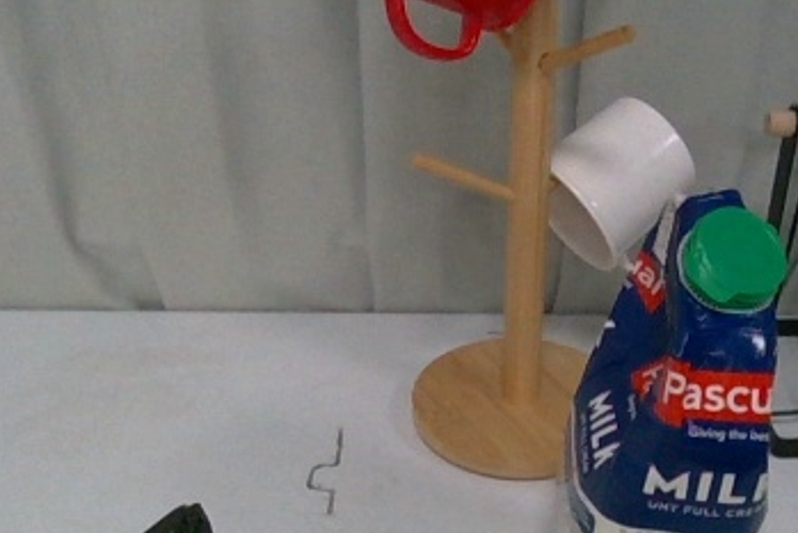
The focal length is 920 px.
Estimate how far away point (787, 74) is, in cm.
53.6
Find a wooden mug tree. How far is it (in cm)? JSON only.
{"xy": [490, 406], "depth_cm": 52.6}
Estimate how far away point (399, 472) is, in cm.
49.7
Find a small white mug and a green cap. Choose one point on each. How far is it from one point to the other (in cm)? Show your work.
Small white mug: at (620, 165), depth ≈ 46.6 cm
Green cap: at (732, 261), depth ≈ 27.2 cm
Offset across the image ≈ 6.2 cm
Depth offset = 46.6 - 27.2 = 19.4 cm
Straight-line distance = √(offset across the image² + depth offset²) = √(6.2² + 19.4²) = 20.4 cm
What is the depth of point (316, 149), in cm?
54.9
